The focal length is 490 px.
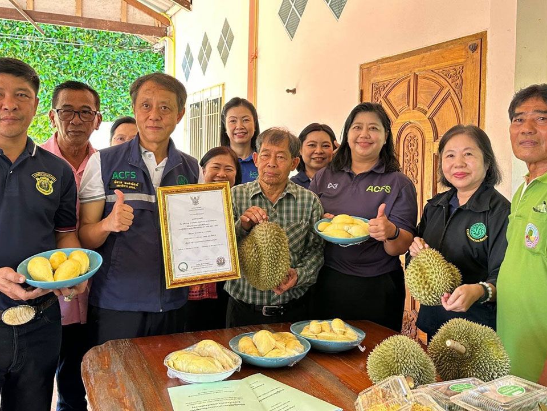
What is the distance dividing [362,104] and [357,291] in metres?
1.00

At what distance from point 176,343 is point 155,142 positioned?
3.08 feet

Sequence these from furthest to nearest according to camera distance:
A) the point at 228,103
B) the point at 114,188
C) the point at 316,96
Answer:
1. the point at 316,96
2. the point at 228,103
3. the point at 114,188

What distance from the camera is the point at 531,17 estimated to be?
305 centimetres

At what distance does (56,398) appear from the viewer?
11.5ft

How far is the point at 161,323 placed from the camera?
7.40ft

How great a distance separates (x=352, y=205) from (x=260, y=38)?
182 inches

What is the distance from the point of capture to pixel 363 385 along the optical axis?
156 centimetres

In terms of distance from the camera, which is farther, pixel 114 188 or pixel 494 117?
pixel 494 117

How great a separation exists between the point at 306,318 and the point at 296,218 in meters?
0.52

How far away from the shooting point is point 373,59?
439 cm

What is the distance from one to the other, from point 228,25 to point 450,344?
23.1ft

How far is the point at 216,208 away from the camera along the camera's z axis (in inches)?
84.3

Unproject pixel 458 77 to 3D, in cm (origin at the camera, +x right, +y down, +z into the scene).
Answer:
(134, -92, 351)

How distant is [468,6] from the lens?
11.1ft

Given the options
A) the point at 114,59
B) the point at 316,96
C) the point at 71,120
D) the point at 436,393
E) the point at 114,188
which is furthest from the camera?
the point at 114,59

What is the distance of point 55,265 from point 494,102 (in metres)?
2.82

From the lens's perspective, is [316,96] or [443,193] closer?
[443,193]

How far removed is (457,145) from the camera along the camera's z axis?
87.0 inches

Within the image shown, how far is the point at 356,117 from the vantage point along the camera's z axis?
2624mm

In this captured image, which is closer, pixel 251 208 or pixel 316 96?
pixel 251 208

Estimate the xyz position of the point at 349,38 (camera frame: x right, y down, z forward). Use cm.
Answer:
(74, -163, 474)

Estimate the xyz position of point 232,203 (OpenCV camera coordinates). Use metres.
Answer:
(-0.20, -0.01, 2.43)
